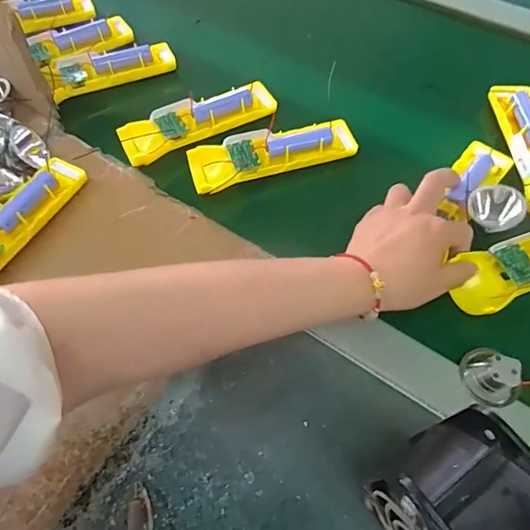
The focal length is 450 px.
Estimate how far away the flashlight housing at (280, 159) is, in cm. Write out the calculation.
Opposite edges: (190, 173), (350, 130)
True size ≈ 16.6 cm
Apparent size = √((350 − 190)² + (173 − 130)²) = 166 px
Depth = focal length × true size / apparent size = 450 × 16.6 / 166 = 45.0 cm
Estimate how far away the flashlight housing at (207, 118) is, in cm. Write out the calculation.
Opposite edges: (122, 148), (268, 90)
True size ≈ 16.6 cm
Apparent size = √((268 − 122)² + (148 − 90)²) = 157 px
Depth = focal length × true size / apparent size = 450 × 16.6 / 157 = 47.6 cm
